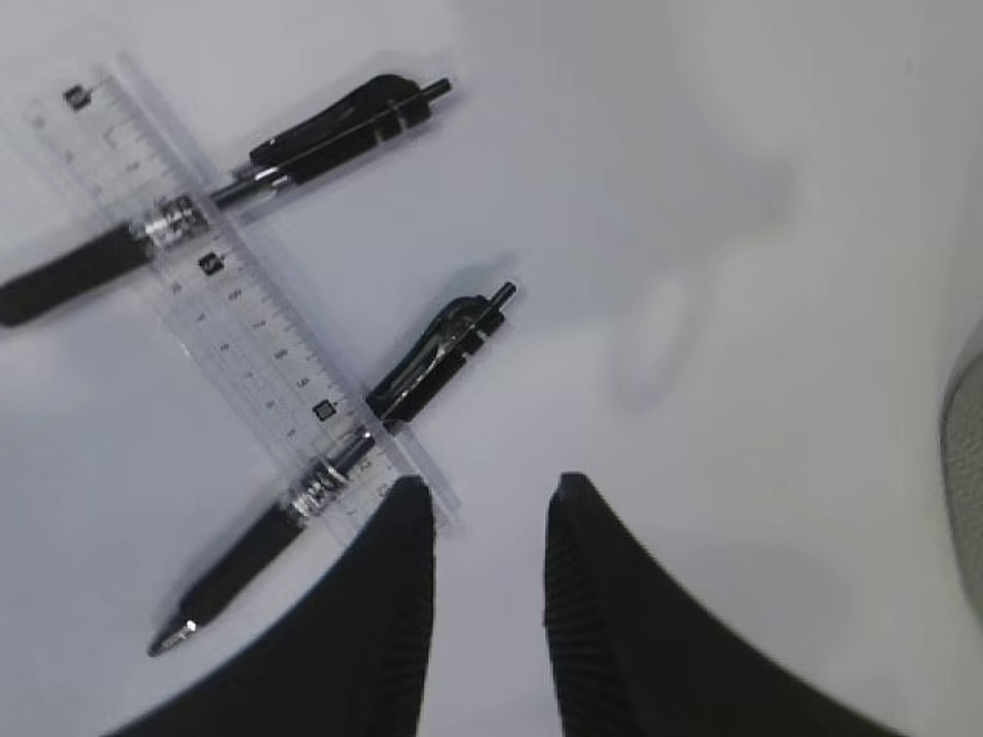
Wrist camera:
<question>Before approaching the ruler at 231,277, how far must I move horizontally and vertically to be lined up?</question>
<answer>left: 0.065m and up: 0.006m</answer>
<question>What is the remaining forward travel for the fingers to reach the ruler at 231,277?</question>
<answer>0.089m</answer>
